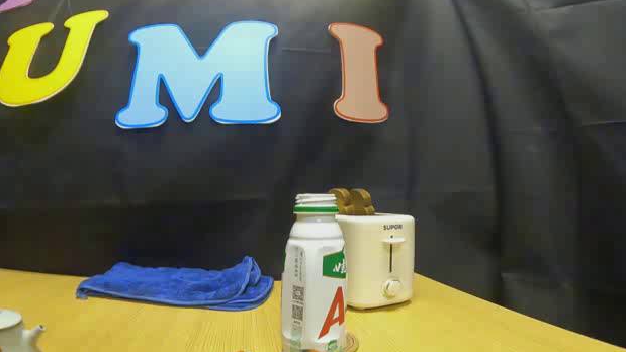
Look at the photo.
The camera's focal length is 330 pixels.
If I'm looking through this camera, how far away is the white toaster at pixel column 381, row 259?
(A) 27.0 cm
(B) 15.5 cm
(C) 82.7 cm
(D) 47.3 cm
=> D
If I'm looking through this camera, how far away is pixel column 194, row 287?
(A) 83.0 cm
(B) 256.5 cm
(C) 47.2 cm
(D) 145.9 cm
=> C
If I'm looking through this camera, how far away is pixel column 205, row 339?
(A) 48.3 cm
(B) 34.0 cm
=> B
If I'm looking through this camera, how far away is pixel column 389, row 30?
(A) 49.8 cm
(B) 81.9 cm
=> B
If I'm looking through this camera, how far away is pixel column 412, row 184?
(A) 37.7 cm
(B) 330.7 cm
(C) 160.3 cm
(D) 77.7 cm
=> D
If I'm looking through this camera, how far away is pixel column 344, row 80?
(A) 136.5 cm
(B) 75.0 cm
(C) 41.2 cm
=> B
